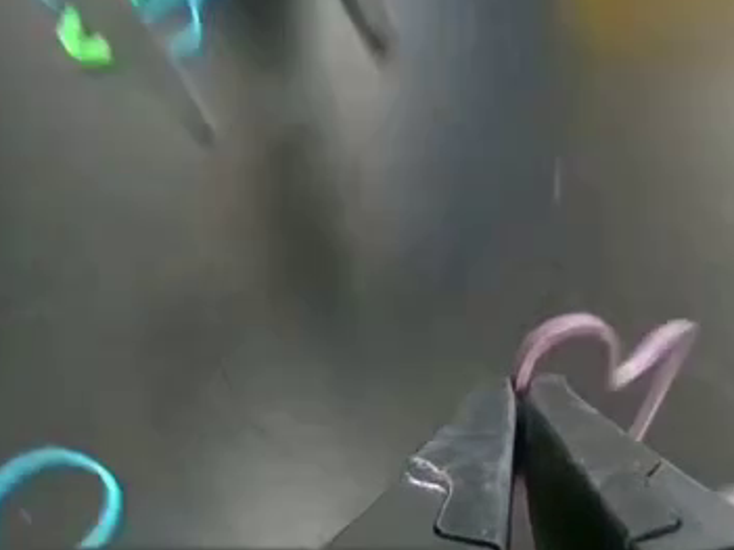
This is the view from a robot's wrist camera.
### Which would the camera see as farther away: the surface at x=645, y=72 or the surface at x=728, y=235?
surface at x=645, y=72

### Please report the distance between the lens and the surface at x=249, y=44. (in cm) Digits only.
29.1

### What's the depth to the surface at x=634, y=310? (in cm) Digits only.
20.2

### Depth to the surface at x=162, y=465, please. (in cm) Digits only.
19.6

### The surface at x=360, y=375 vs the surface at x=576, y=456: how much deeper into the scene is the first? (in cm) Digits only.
13.1

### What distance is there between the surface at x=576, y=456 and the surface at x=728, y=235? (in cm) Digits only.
17.4

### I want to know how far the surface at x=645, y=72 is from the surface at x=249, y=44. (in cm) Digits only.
16.0

